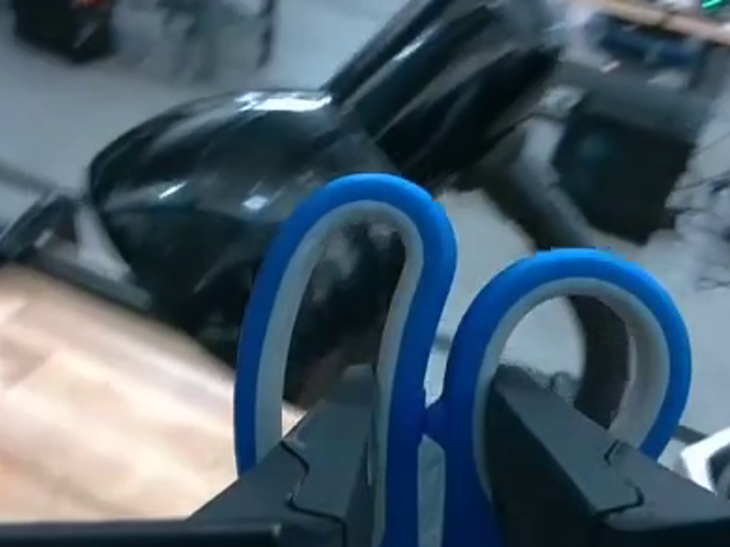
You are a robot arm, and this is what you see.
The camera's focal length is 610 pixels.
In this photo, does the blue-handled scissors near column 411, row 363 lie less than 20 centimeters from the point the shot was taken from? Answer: yes
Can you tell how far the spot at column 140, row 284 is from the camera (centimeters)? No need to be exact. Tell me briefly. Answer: Measured from the camera, the spot at column 140, row 284 is 19 centimeters away.
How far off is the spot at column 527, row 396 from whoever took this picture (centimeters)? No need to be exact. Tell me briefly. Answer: The depth of the spot at column 527, row 396 is 9 centimeters.
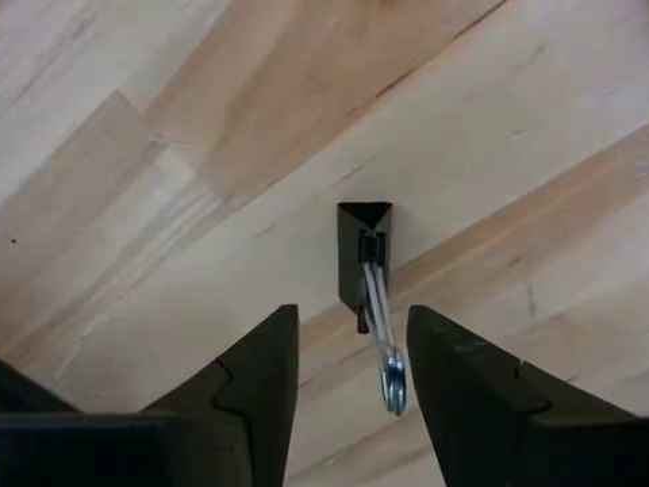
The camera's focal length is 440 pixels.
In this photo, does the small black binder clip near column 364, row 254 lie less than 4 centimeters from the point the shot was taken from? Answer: no
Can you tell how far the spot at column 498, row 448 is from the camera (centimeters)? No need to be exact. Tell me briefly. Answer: Measured from the camera, the spot at column 498, row 448 is 6 centimeters away.
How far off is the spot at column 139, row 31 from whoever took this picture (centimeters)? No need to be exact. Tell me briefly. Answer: The depth of the spot at column 139, row 31 is 8 centimeters.
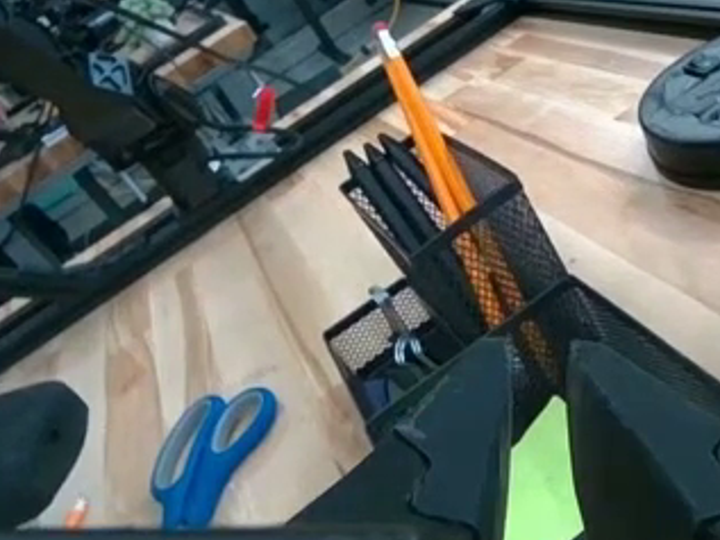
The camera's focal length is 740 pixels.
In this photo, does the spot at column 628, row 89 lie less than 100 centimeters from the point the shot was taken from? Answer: yes
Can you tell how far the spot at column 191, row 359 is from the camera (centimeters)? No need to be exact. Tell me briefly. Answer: Measured from the camera, the spot at column 191, row 359 is 55 centimeters away.
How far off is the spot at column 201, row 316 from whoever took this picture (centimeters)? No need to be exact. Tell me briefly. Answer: The depth of the spot at column 201, row 316 is 59 centimeters.
